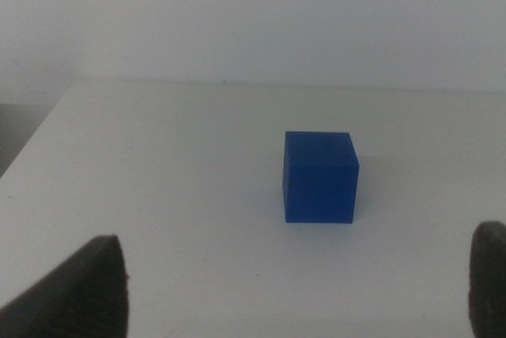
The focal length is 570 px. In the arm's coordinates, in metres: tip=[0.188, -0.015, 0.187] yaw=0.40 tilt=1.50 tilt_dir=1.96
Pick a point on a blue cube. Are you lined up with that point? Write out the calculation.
Blue cube: pixel (322, 164)
Where the gripper would land if lowered straight down: below the picture
Gap right in the picture ~ 0.032 m
Gap up in the picture ~ 0.245 m
Picture right, in the arm's axes = (cos(yaw), sin(yaw)) = (cos(0.40), sin(0.40)) = (0.921, 0.389)
Picture up, in the arm's axes = (-sin(yaw), cos(yaw)) = (-0.389, 0.921)
Move = gap right * picture right + gap up * picture up = 0.032 * (0.921, 0.389) + 0.245 * (-0.389, 0.921) = (-0.066, 0.238) m
Target = tip + move = (0.188, -0.015) + (-0.066, 0.238) = (0.122, 0.223) m
Distance to move = sqrt((-0.066)**2 + 0.238**2) = 0.247 m
Lined up (within 0.02 m)? 0.247 >= 0.02, so no
